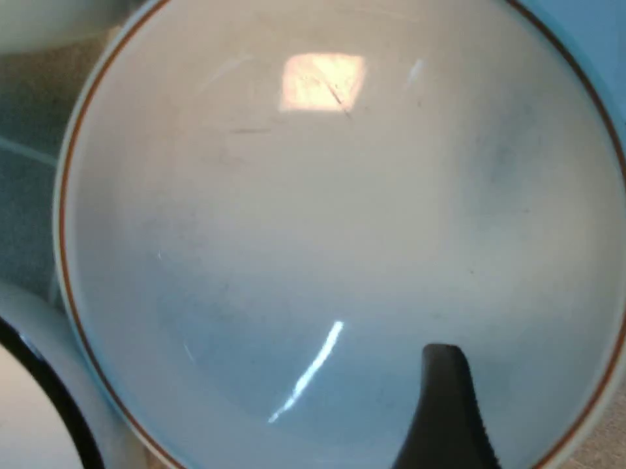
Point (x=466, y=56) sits 150 millimeters from the camera.
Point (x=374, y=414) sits 169 millimeters from the camera.
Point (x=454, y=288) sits 160 millimeters from the camera.
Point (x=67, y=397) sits 151 millimeters from the camera.
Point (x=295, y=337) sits 173 millimeters from the camera.
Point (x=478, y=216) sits 157 millimeters from the camera.
